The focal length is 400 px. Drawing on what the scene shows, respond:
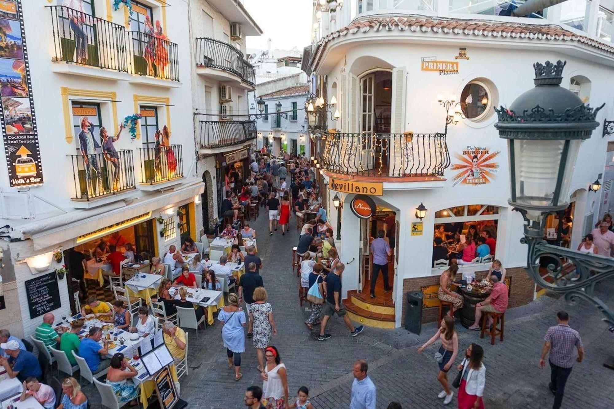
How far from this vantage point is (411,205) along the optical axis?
10109mm

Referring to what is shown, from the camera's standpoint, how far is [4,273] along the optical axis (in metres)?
8.08

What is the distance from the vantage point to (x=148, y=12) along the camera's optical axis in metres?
12.9

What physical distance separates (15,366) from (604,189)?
1889 centimetres

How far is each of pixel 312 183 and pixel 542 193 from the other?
72.4 ft

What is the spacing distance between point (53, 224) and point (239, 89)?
17.5 m

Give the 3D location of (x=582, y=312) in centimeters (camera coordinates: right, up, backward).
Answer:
(786, -307, -1139)

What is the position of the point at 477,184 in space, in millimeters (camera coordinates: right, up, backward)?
(4475, 524, -10492)

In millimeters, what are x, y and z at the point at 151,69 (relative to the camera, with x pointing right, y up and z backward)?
(-4757, 4141, -12258)

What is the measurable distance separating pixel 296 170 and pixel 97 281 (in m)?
17.4

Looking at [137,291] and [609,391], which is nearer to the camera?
[609,391]

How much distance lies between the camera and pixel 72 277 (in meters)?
10.6

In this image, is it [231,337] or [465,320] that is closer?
[231,337]

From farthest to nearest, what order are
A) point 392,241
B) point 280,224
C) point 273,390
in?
point 280,224 → point 392,241 → point 273,390

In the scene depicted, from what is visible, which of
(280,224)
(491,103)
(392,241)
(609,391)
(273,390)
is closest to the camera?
(273,390)

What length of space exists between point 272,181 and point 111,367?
65.4 ft

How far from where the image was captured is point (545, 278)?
13078 mm

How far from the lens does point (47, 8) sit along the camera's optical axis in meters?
8.72

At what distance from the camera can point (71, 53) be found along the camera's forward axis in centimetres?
913

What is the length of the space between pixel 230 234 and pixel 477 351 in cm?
1027

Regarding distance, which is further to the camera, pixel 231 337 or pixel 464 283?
pixel 464 283

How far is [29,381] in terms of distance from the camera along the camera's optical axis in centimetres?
641

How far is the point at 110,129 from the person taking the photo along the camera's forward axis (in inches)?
436
